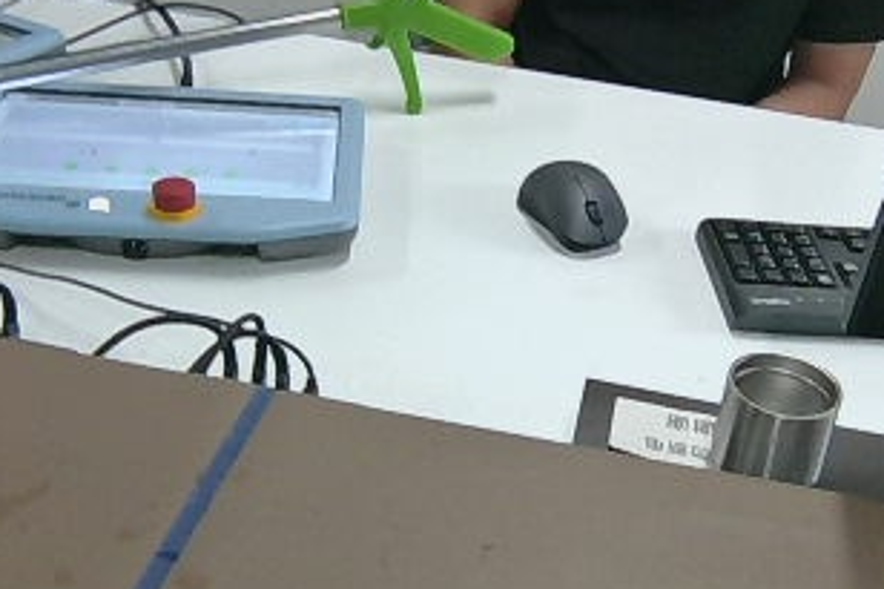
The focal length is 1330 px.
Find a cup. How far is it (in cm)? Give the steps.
Pixel: (776, 418)
Opposite edges: (722, 405), (834, 430)
Apparent size = sqrt((834 - 722)**2 + (430 - 405)**2) = 115 px
Actual size ~ 5.5 cm
Distance = focal length * actual size / apparent size = 1330 * 5.5 / 115 = 63.6 cm
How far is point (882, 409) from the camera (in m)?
0.87
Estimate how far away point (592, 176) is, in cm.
102.3
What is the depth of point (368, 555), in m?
0.55
